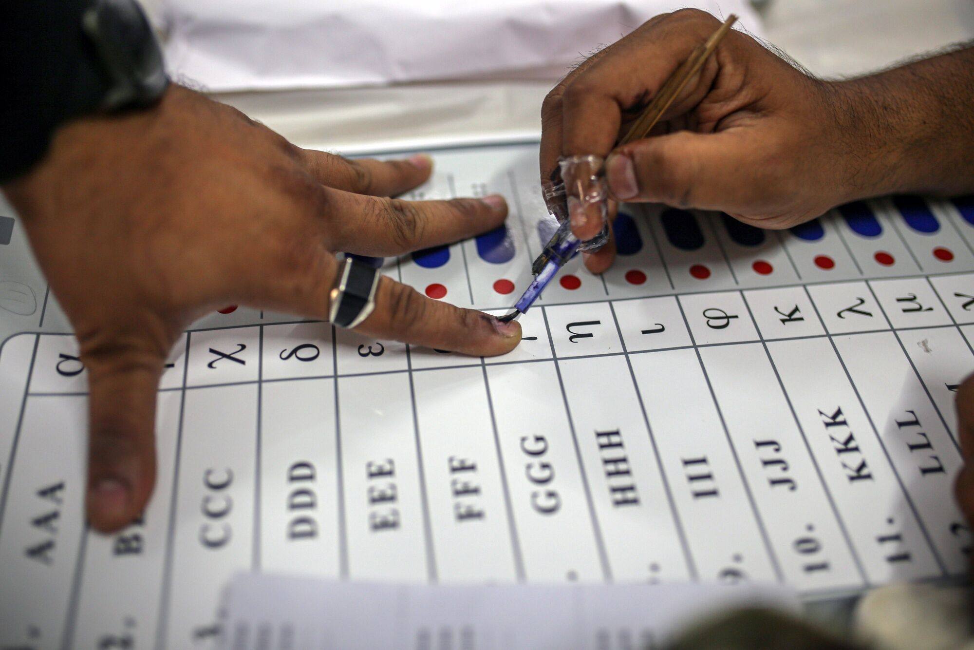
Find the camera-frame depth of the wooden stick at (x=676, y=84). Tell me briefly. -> Maybe 25.2 centimetres.
